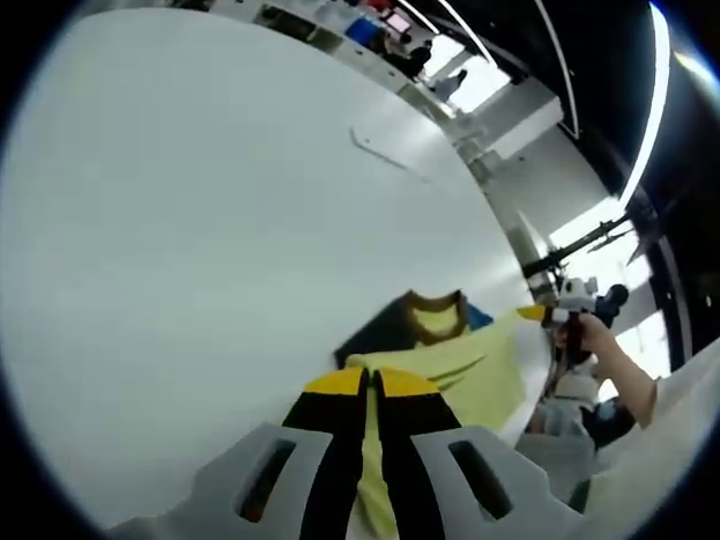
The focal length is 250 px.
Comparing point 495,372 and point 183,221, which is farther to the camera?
point 495,372

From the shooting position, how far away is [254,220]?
0.191 metres

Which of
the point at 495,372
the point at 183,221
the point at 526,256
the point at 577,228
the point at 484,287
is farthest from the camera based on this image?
the point at 577,228

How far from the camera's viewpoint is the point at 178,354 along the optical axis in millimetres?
112

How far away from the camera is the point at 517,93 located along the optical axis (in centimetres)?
280.4

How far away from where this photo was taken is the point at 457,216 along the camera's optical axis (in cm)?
51.6

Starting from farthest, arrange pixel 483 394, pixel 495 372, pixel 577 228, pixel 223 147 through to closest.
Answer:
pixel 577 228 → pixel 495 372 → pixel 483 394 → pixel 223 147

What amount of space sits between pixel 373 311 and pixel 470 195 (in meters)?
0.666

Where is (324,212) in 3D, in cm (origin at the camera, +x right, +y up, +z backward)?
(-3.7, 6.0, -24.8)

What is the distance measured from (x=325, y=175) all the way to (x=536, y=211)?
4876mm

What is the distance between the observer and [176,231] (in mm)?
140

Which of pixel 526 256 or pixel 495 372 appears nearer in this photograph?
pixel 495 372

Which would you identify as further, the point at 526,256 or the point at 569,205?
the point at 569,205

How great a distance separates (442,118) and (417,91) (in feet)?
1.433

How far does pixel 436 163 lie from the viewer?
2.057 ft

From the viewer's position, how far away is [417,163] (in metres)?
0.518

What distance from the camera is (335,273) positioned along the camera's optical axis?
0.222 metres

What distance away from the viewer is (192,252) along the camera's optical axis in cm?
14.4

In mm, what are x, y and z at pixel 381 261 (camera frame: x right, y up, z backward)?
(24, 9, -271)

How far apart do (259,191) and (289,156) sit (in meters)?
0.075

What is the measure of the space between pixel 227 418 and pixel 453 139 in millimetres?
2708

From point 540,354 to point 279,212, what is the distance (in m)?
0.769

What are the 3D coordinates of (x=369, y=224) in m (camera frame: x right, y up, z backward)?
(0.011, 0.054, -0.288)
